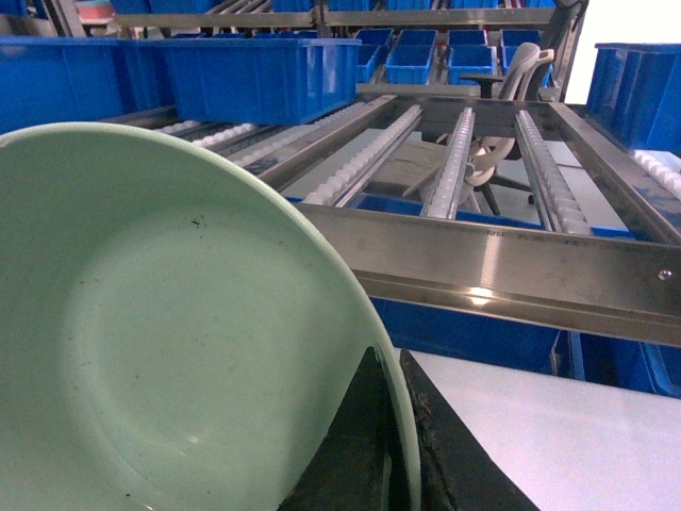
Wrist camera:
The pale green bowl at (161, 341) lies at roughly 124 mm from the camera.
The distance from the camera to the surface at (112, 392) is 130 mm.
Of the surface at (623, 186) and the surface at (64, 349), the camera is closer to the surface at (64, 349).
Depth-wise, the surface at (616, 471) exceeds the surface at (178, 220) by 290 mm.
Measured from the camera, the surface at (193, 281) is 117 mm away.
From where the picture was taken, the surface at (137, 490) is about 127 mm away.
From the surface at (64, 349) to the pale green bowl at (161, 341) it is 30 mm.
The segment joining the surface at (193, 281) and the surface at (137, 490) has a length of 67 mm.
